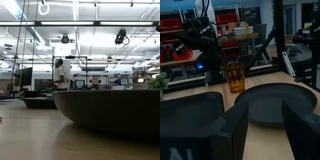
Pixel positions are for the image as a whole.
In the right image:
the plate at pixel (x=276, y=102) L/R of the jaws: Right
forward reach from the jaw tips to the plate at pixel (x=276, y=102): 329 millimetres
